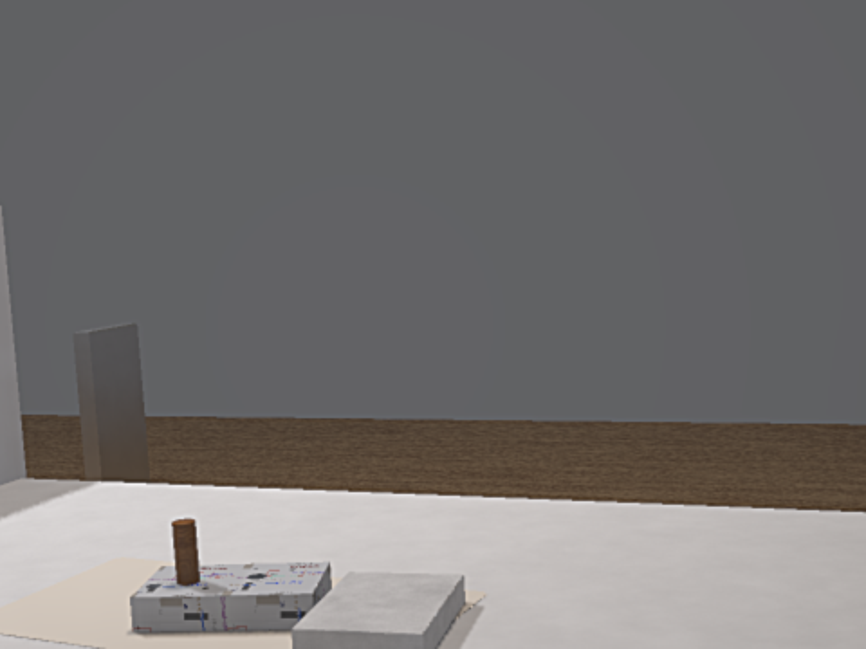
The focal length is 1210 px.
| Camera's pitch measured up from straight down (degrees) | 85° |
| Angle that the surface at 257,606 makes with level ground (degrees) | 90° |
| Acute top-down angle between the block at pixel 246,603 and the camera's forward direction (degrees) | 85° |
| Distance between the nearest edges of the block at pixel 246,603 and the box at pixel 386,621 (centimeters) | 0.6 centimetres |
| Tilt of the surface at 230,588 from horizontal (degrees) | 2° |
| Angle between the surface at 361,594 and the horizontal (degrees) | 0° |
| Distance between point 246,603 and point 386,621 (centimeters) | 15.3 centimetres |
